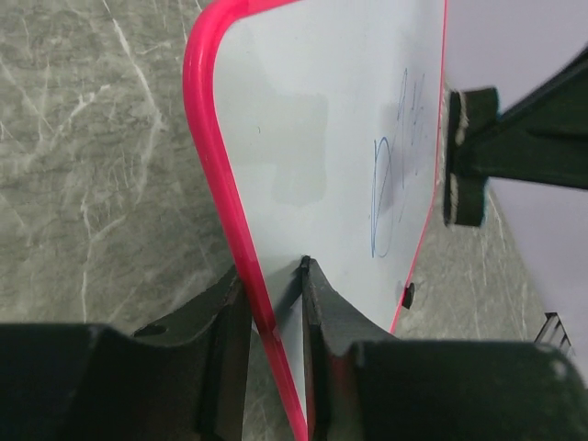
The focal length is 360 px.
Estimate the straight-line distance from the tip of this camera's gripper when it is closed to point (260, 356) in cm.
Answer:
17.4

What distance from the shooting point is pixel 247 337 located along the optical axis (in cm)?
12.7

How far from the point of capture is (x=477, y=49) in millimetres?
721

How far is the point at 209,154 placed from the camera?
9.8 centimetres

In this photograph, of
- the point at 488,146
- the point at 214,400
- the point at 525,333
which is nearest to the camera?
the point at 214,400

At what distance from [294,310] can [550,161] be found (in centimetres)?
13.5

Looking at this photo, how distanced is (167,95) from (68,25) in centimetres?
8.5

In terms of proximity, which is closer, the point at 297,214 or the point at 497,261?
the point at 297,214

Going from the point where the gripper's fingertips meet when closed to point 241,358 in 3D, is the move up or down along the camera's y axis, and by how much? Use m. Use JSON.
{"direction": "down", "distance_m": 0.025}

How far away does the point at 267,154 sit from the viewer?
0.396 ft

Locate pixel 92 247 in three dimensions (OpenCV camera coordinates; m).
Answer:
(-0.135, 0.017, 0.241)

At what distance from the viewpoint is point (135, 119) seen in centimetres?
28.6

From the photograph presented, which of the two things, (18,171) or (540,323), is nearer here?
(18,171)

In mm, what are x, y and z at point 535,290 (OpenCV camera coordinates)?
(473, 132, 694)

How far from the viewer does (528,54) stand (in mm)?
662

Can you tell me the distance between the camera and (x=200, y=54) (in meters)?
0.09

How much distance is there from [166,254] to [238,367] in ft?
0.60

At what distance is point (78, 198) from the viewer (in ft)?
0.80

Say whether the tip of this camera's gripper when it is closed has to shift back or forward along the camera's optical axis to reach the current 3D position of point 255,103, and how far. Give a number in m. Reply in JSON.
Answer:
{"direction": "back", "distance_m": 0.037}

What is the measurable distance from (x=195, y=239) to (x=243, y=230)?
7.40 inches

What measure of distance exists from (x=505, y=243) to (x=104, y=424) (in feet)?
2.49

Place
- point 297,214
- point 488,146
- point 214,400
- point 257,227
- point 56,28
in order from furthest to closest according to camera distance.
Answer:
1. point 56,28
2. point 488,146
3. point 297,214
4. point 257,227
5. point 214,400

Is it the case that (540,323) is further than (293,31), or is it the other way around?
(540,323)

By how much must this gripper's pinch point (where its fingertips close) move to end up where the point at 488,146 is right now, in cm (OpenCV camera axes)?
(10.0, -5.5, 2.3)

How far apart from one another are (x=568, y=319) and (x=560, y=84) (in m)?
0.75

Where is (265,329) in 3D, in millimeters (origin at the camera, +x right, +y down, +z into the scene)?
(-10, 39, 131)

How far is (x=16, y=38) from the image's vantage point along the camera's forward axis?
0.25 meters
